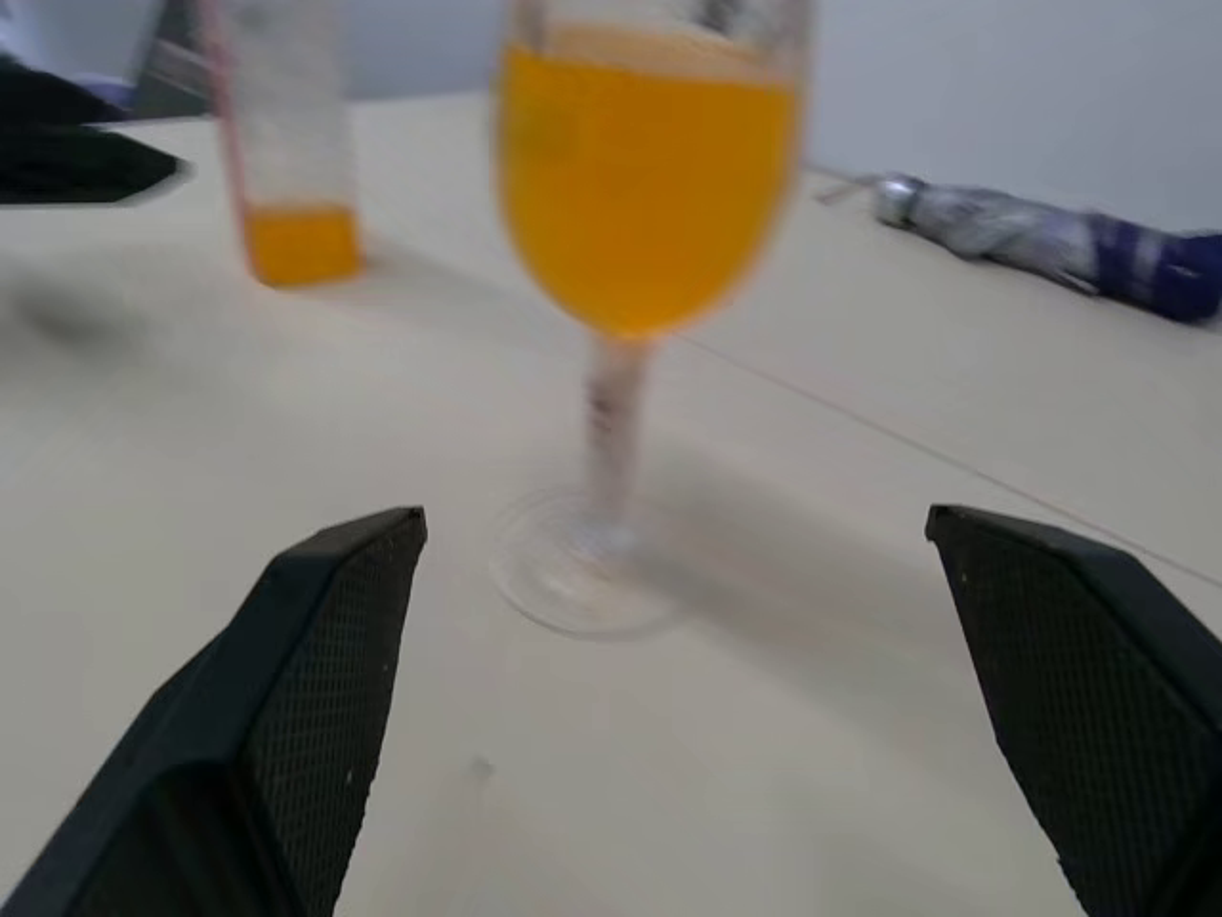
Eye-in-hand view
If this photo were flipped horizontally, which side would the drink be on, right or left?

right

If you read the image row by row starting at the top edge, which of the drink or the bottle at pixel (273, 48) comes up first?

the bottle

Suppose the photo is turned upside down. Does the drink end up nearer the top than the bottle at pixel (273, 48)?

yes

